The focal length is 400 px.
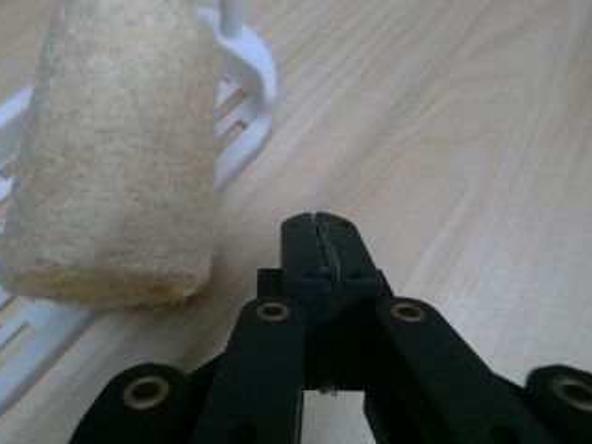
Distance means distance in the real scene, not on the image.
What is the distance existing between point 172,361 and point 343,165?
89mm

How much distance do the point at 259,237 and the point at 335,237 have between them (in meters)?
0.05

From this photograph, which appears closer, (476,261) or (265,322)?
(265,322)

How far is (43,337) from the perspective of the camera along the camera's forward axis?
11.0 cm

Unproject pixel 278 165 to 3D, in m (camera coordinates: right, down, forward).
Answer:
(-0.006, -0.021, 0.146)

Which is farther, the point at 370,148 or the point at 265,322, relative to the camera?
the point at 370,148

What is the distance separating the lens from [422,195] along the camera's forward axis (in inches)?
5.93

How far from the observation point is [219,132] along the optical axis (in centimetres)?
14.5

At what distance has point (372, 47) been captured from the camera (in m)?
0.17

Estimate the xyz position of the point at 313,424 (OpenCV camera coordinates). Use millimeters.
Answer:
(5, 59, 117)

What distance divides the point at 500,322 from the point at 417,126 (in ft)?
0.26

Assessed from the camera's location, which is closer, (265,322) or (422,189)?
(265,322)

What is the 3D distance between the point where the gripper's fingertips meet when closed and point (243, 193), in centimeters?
3.9

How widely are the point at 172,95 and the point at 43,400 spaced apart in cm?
9.1

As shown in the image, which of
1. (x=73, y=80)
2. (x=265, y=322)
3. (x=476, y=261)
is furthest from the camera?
(x=476, y=261)

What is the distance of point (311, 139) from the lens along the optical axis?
0.15 meters

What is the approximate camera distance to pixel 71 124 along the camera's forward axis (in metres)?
0.09

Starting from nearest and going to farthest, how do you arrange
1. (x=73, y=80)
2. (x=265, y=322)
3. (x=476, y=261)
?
1. (x=265, y=322)
2. (x=73, y=80)
3. (x=476, y=261)

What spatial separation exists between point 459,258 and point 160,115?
110 mm

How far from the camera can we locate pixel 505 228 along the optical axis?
0.495ft

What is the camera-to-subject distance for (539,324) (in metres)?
0.14

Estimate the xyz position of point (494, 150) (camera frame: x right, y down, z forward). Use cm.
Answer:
(7.9, -2.9, 16.3)

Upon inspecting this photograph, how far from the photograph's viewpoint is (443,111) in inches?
6.54

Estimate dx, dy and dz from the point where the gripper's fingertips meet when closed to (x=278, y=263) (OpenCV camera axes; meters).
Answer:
(-0.011, 0.007, 0.020)

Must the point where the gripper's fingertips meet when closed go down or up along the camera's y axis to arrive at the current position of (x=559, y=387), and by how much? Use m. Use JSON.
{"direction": "down", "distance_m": 0.017}

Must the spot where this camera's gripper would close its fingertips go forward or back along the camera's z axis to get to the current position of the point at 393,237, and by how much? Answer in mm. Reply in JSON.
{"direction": "forward", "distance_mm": 30}

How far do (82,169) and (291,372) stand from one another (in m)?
0.06
